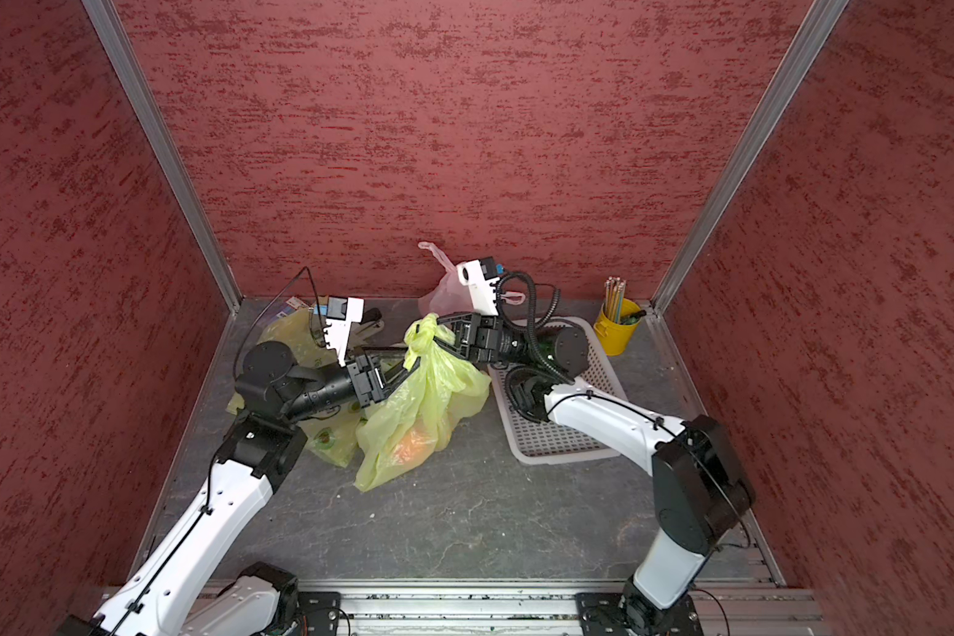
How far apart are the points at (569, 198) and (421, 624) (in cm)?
91.1
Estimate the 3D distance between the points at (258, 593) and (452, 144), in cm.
86.3
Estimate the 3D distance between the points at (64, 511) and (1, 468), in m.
0.14
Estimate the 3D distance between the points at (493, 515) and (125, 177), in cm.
94.0
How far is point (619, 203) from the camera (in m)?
1.03
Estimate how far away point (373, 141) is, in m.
0.91
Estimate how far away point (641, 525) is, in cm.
86.3
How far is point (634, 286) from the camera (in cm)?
122.7
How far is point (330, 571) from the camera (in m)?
0.81
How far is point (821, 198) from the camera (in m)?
0.77
